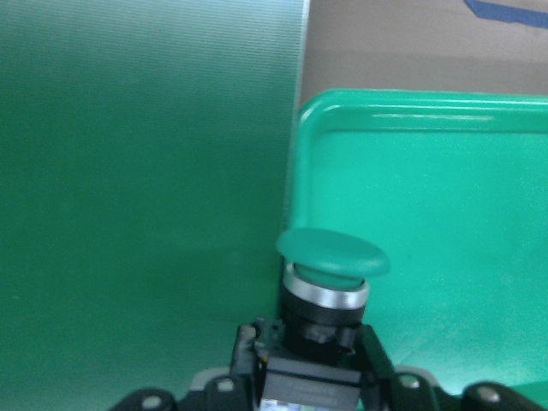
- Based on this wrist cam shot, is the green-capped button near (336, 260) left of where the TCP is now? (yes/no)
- No.
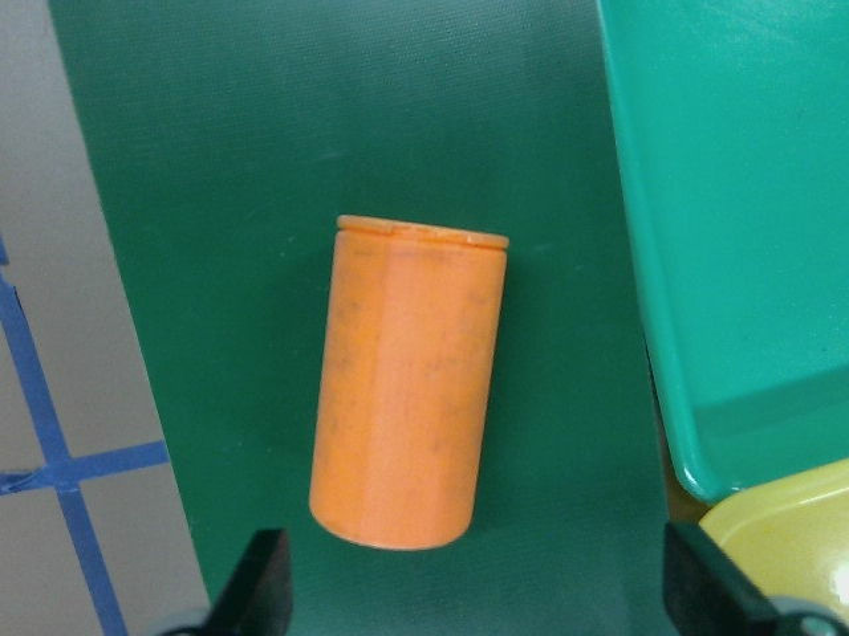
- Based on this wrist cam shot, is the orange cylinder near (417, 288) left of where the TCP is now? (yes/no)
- Yes.
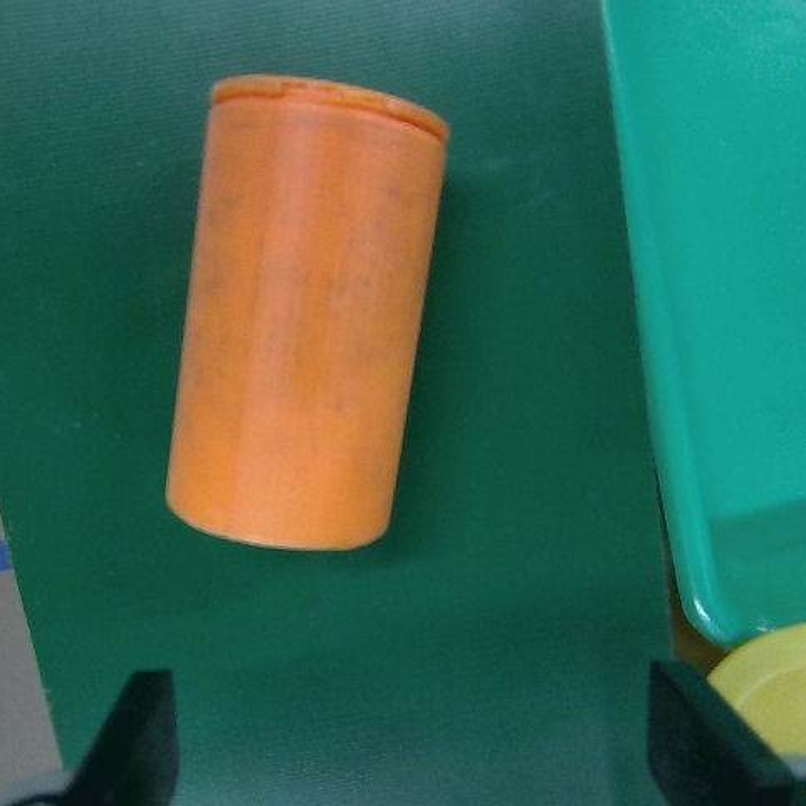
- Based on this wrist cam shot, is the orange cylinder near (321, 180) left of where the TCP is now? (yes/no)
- Yes.
